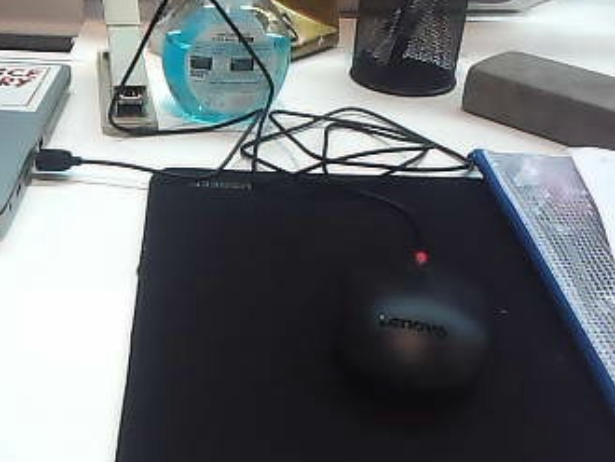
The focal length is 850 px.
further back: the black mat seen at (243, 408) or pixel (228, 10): Pixel (228, 10)
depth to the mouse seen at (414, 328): 345 mm
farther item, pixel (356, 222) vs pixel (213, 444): Pixel (356, 222)
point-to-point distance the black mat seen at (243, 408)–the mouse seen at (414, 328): 75 mm
